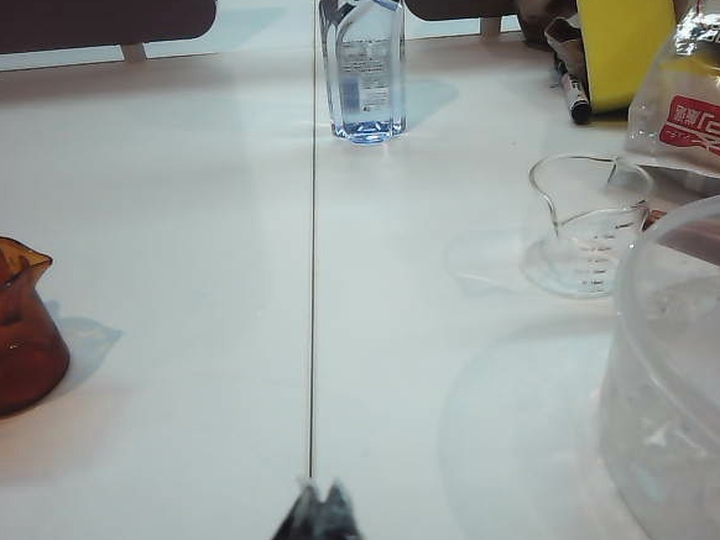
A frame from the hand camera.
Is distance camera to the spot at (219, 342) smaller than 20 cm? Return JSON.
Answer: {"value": false}
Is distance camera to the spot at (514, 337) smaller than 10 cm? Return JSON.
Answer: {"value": false}
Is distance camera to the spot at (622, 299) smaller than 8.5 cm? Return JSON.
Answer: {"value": false}
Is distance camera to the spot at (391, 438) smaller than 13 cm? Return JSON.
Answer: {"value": false}
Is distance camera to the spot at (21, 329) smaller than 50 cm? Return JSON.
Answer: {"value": true}
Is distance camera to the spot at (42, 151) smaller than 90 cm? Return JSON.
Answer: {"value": true}
